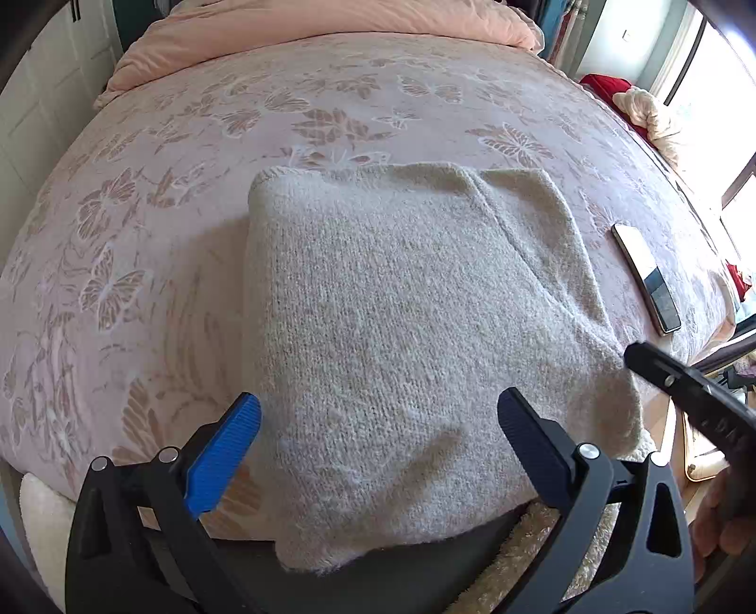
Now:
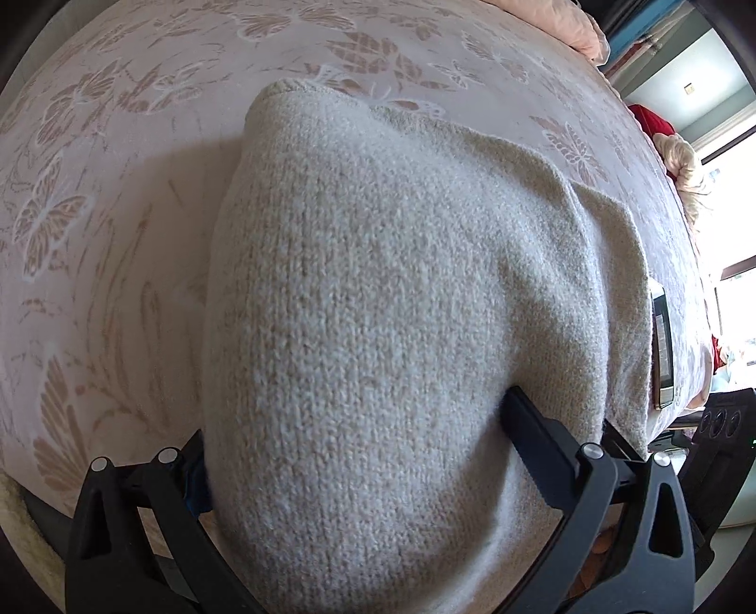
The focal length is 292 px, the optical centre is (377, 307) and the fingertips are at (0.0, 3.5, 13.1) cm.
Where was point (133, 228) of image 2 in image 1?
[189, 283]
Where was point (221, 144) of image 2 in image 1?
[238, 221]
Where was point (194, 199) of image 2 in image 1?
[229, 257]
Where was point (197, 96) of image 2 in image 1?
[211, 189]
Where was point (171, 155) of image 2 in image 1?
[205, 233]
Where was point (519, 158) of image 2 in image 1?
[430, 172]
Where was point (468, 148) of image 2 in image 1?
[392, 179]
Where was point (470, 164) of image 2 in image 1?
[392, 189]
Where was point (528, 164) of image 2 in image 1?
[436, 174]
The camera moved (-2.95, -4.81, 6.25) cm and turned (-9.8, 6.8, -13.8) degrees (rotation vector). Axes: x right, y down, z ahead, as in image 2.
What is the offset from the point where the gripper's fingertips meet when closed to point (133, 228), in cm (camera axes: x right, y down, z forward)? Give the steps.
Match in image 1: (189, 283)
Lens distortion: too large to triangulate
Depth by eye ≈ 11.6 cm
Right of the camera ≈ -13.7 cm
Down from the camera ≈ -4.4 cm
Offset = (right, down, depth) − fingertips = (-13.7, -4.4, 11.6) − (0.0, 3.5, 13.1) = (-13.7, -7.9, -1.5) cm
Would closing now pinch that exact spot? no
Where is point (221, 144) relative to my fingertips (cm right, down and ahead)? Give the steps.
Match in image 1: (238, 221)
Lens distortion: too large to triangulate
Depth by eye ≈ 14.1 cm
Right of the camera ≈ -9.7 cm
Down from the camera ≈ -10.1 cm
Offset = (right, down, depth) − fingertips = (-9.7, -10.1, 14.1) − (0.0, 3.5, 13.1) = (-9.7, -13.6, 1.0) cm
Would closing now pinch that exact spot? no
